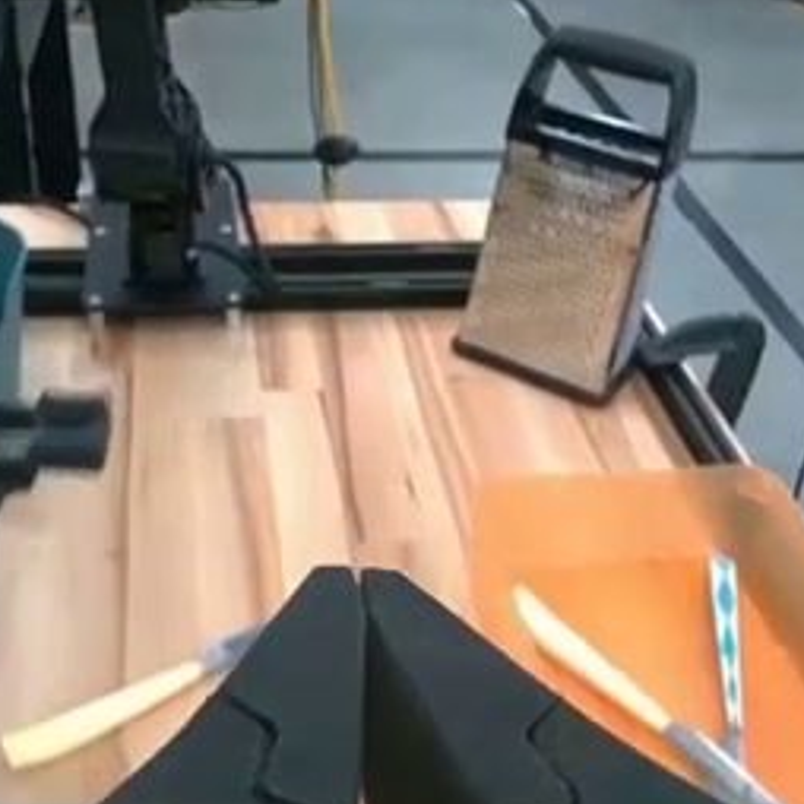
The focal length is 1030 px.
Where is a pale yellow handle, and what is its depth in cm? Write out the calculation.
Position in the image: (45, 742)
Endpoints: (8, 756), (204, 676)
Apparent span = √((204 − 8)² + (756 − 676)²) = 212 px
Physical span ≈ 10.8 cm
Depth = focal length × physical span / apparent span = 1030 × 10.8 / 212 = 52.5 cm
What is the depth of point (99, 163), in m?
0.729
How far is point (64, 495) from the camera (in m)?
0.665
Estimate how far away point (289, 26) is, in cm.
379.7
